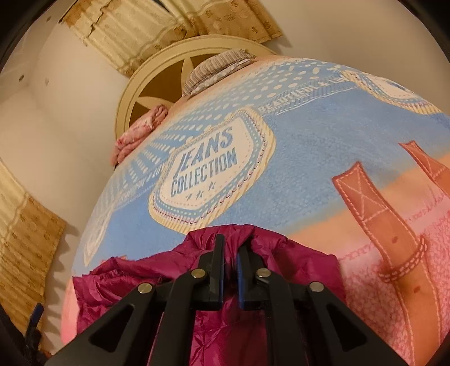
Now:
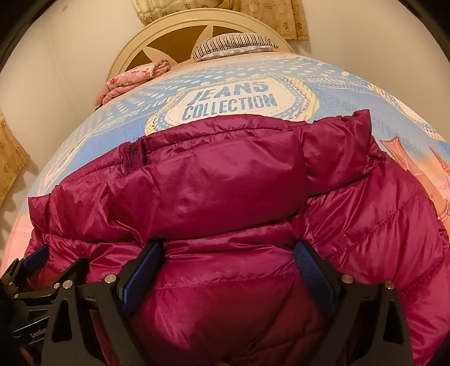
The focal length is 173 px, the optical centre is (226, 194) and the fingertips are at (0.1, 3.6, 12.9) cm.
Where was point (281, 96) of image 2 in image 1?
[242, 148]
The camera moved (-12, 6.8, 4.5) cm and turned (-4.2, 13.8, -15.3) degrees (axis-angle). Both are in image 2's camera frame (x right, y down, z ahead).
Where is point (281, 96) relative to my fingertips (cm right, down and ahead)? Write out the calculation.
Match in image 1: (242, 148)
Lens distortion: too large to triangulate
Depth by eye ≈ 26.3 cm
Right of the camera ≈ 9.9 cm
Down from the camera ≈ -17.4 cm
Offset = (right, down, depth) - fingertips = (9.9, -17.4, 26.3) - (0.1, 3.6, 12.9) = (9.8, -21.0, 13.4) cm
Would closing now pinch that exact spot? no
